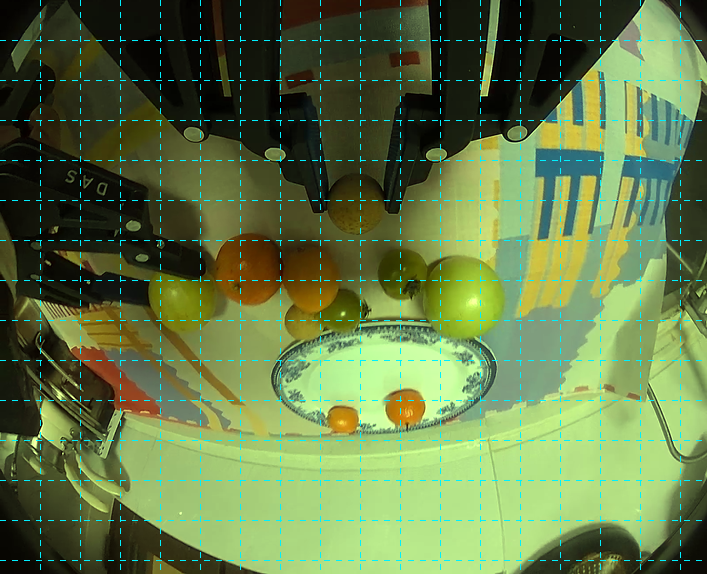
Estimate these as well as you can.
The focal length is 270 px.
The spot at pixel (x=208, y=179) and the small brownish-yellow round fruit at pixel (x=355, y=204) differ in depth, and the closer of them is the small brownish-yellow round fruit at pixel (x=355, y=204).
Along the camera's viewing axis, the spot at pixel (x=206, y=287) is 151 mm out.
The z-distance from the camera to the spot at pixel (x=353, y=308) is 168 mm.
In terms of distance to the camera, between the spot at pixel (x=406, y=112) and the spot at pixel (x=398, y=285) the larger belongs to the spot at pixel (x=398, y=285).
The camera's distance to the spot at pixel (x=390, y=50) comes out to 95 mm.
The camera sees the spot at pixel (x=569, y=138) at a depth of 110 mm.
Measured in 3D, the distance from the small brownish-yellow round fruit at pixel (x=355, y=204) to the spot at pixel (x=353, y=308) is 78 mm.
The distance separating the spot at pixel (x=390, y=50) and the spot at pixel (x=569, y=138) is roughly 115 mm.
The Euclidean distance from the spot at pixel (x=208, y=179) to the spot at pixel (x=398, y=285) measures 127 mm.
